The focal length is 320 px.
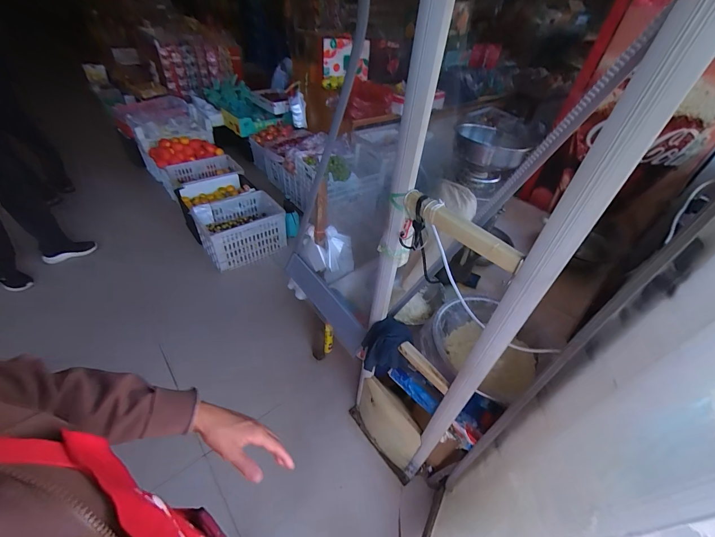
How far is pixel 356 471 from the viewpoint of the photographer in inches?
51.82

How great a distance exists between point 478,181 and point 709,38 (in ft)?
2.692

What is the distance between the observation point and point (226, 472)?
1.325 m

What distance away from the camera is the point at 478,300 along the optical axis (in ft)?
3.960

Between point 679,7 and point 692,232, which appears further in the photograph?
point 692,232

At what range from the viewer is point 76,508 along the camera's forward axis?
0.569ft

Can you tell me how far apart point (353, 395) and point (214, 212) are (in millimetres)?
1499

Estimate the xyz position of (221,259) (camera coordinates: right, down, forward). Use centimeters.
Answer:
(-86.8, -5.6, 201.7)

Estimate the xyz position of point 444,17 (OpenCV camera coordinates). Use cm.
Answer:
(13.3, -38.5, 48.3)

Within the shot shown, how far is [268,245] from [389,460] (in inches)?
58.58

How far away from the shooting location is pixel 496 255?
556mm

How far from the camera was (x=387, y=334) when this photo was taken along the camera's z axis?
3.020 ft

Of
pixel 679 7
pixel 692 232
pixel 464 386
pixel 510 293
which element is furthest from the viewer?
pixel 464 386

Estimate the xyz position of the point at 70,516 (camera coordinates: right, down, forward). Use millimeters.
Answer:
(-155, 134, 171)

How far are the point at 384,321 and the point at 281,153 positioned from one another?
6.678 feet

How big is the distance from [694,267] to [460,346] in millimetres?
782

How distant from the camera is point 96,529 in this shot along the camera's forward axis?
0.175m

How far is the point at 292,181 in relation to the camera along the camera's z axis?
254.9 centimetres

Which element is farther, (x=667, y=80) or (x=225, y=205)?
(x=225, y=205)

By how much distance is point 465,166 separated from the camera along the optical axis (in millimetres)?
1068

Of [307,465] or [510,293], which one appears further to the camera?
[307,465]

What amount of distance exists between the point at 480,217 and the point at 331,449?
124.5cm

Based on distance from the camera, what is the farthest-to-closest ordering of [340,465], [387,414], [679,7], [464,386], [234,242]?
[234,242], [340,465], [387,414], [464,386], [679,7]
